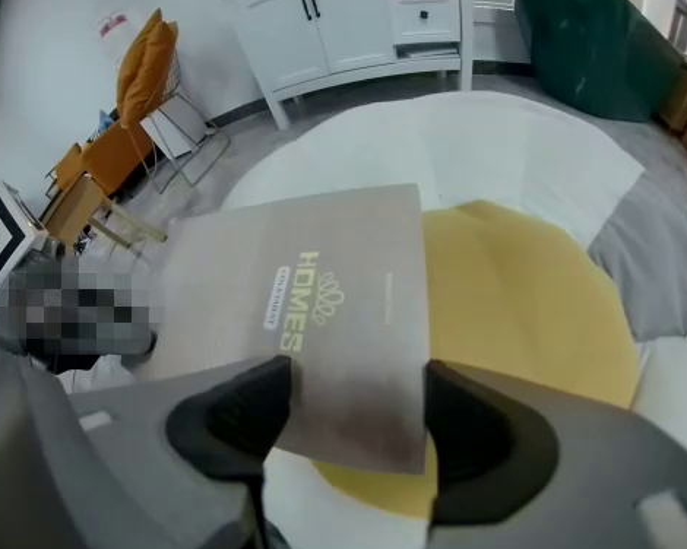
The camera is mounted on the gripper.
The yellow cushion at <531, 304> lies at roughly 0.16 meters from the camera.
From where the picture was taken, the spot at pixel <373, 174> is about 0.32 meters away.
For the spot at pixel <281, 367> versus the spot at pixel <180, 174>, the deeper object is the spot at pixel <180, 174>.
The z-distance from the camera to the spot at pixel <291, 177> is 0.35 meters.
The Euclidean distance from the yellow cushion at <531, 304> to the spot at pixel <281, 367> measures 0.21 meters.
Going straight from the spot at pixel <291, 177> to the spot at pixel <412, 390> covers 0.36 meters.
The estimated depth of the spot at pixel <412, 390> from the camera is 0.08 meters.
The 3D distance between the spot at pixel <398, 241> and the spot at pixel <461, 209> comes to 0.20 meters.
